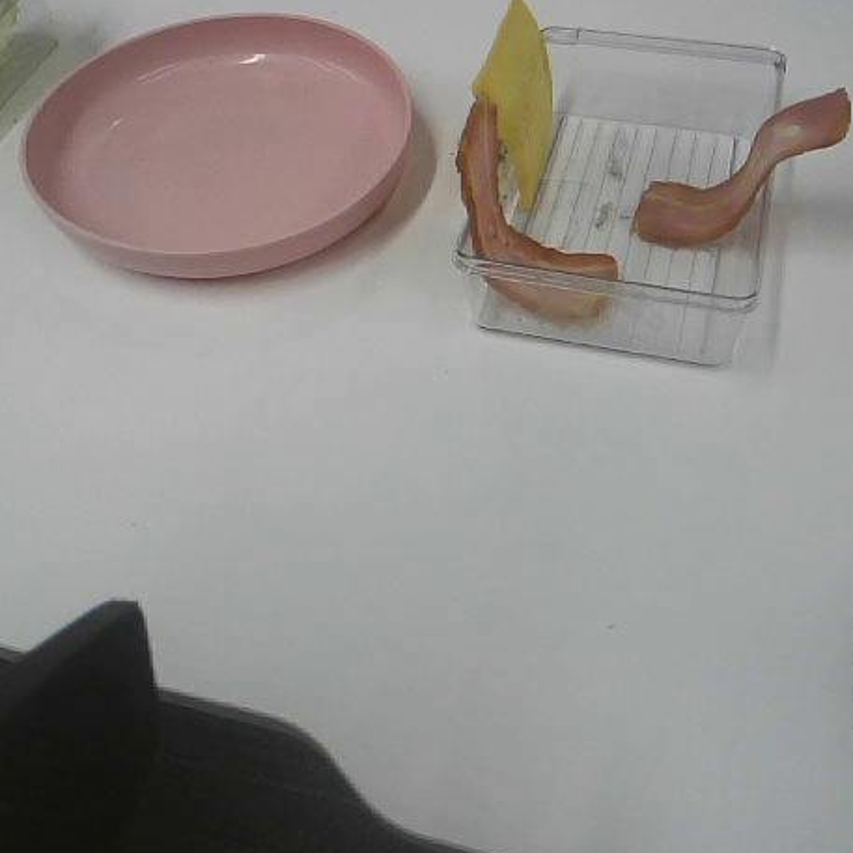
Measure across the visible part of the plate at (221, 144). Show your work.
Real span ~ 19.4 cm
Opposite edges: (28, 185), (411, 109)
Span in pixels = sqrt((411 - 28)**2 + (185 - 109)**2) = 390 px
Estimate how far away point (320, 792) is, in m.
0.32
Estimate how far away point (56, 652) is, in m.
0.10
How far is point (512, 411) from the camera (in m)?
0.41
